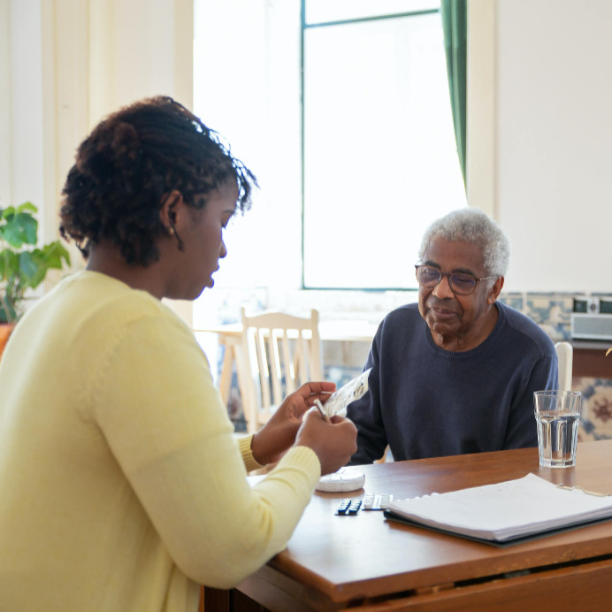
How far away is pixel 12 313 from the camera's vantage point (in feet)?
12.2

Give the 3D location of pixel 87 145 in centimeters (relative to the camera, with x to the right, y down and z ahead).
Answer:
(-27, -20, 102)

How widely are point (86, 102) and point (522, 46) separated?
2163 millimetres

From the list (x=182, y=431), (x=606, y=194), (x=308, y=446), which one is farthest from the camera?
(x=606, y=194)

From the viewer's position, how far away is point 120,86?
13.9 feet

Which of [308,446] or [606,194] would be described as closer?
[308,446]

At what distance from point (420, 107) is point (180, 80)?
1734 millimetres

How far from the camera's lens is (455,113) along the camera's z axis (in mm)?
4480

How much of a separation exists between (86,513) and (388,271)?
4.50 meters

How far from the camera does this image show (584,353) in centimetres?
357

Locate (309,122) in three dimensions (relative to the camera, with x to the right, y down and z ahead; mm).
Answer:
(27, -1268, 5594)

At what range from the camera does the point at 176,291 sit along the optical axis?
41.7 inches

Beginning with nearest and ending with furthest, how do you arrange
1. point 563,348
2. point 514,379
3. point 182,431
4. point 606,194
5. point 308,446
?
point 182,431, point 308,446, point 514,379, point 563,348, point 606,194

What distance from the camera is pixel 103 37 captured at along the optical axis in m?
4.18

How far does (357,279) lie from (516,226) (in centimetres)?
167

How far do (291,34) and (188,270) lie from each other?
4.93 metres

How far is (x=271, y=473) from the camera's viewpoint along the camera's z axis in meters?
1.03

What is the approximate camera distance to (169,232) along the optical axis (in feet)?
3.30

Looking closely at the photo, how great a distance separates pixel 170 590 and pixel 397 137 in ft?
15.1

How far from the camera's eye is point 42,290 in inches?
165

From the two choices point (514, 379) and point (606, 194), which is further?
point (606, 194)

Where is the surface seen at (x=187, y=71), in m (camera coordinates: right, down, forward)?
(-0.60, -1.19, 4.11)

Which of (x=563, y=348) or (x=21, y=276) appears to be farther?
(x=21, y=276)
